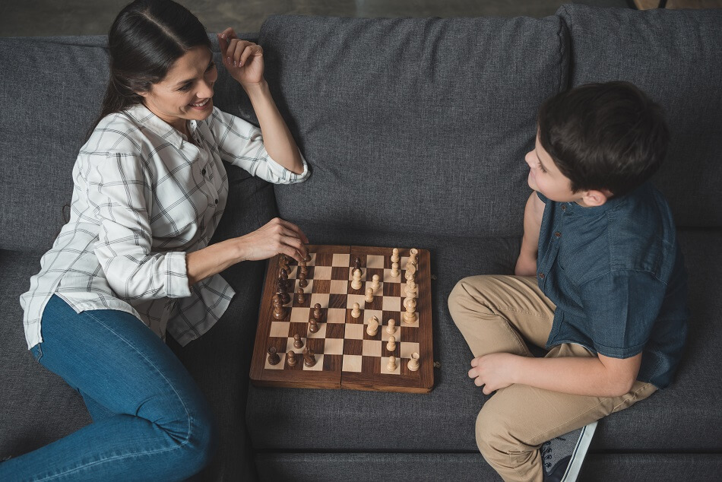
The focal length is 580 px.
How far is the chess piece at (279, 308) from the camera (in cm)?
166.5
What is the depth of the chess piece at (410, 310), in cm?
168.8
